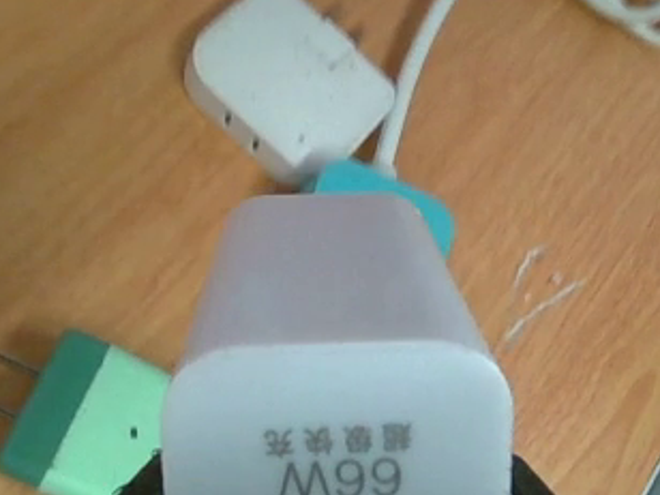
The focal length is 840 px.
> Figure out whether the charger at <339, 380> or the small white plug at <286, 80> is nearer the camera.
The charger
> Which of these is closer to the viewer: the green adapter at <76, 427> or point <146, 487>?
Point <146, 487>
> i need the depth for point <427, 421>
69 mm
